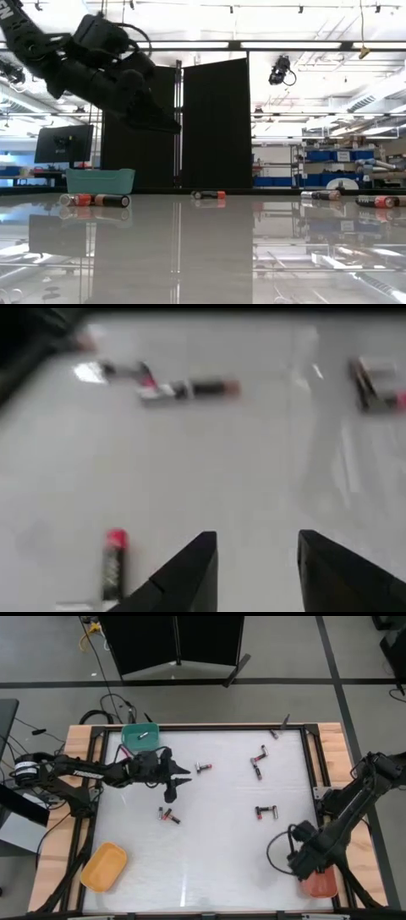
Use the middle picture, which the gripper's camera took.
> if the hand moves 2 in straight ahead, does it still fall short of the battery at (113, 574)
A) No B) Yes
B
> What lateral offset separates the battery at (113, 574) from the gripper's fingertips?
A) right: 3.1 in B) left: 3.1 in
B
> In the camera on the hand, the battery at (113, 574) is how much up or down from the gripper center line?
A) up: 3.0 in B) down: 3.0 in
B
